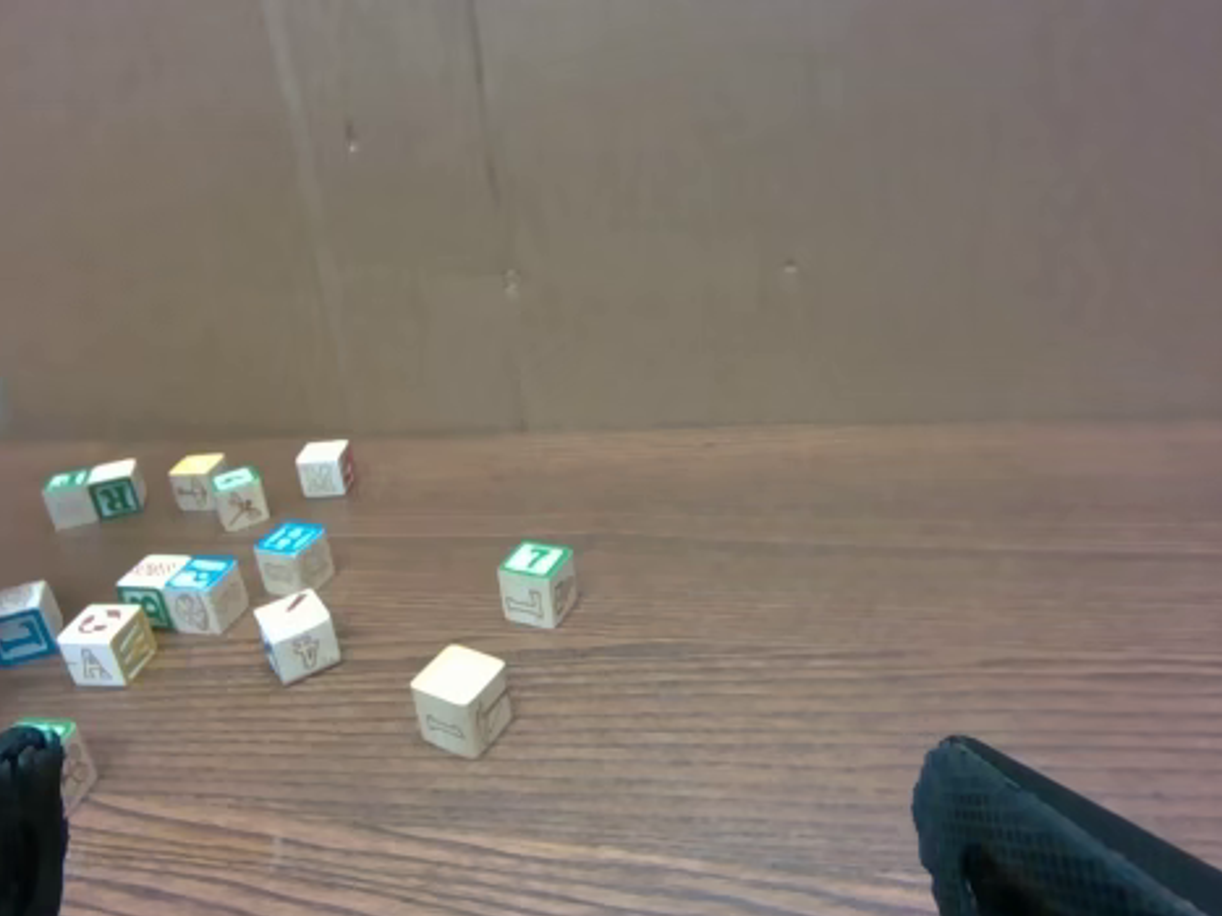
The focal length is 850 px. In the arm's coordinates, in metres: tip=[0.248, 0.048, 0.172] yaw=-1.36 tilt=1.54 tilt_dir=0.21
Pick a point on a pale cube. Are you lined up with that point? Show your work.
Pale cube: pixel (459, 689)
Going straight down, the gripper lands: below the picture
Gap right in the picture ≈ -0.041 m
Gap up in the picture ≈ 0.200 m
Picture right, in the arm's axes = (cos(yaw), sin(yaw)) = (cos(-1.36), sin(-1.36)) = (0.209, -0.978)
Picture up, in the arm's axes = (-sin(yaw), cos(yaw)) = (0.978, 0.209)
Move = gap right × picture right + gap up × picture up = -0.041 × (0.209, -0.978) + 0.200 × (0.978, 0.209) = (0.187, 0.082) m
New position = tip + move = (0.248, 0.048) + (0.187, 0.082) = (0.435, 0.130) m
Length of the move = √(0.187² + 0.082²) = 0.204 m
Lined up (within 0.02 m)? 0.204 ≥ 0.02, so no
